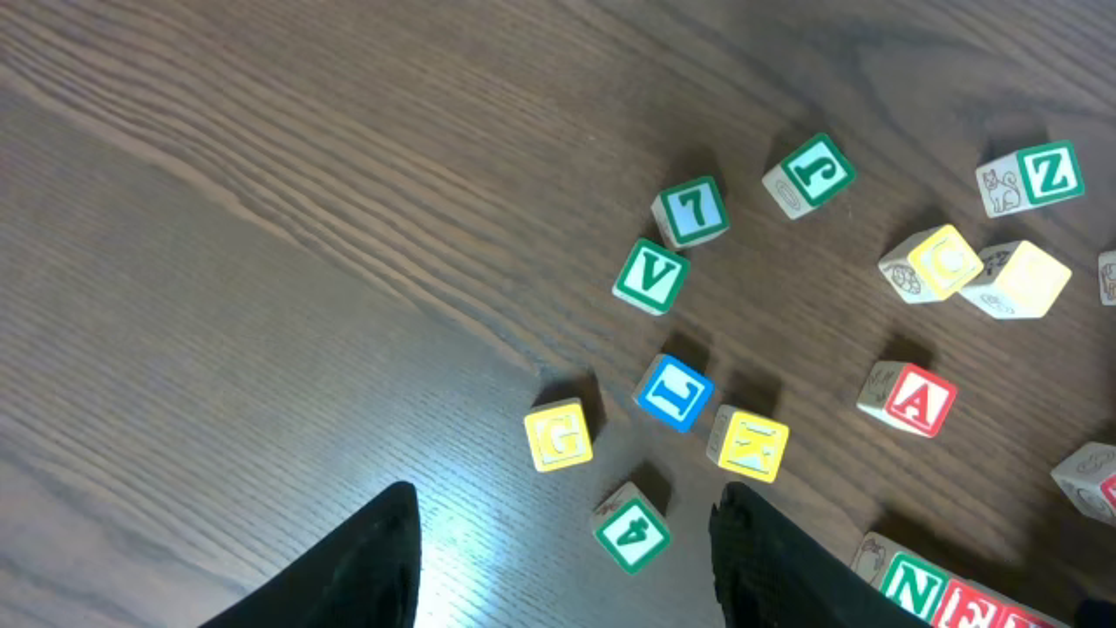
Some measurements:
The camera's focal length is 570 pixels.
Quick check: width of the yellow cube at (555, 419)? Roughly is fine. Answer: Looks like 3cm.
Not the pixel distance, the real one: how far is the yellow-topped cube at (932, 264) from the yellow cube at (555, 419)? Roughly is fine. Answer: Around 21cm, point to point.
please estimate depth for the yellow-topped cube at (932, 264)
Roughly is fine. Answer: The depth is 29cm.
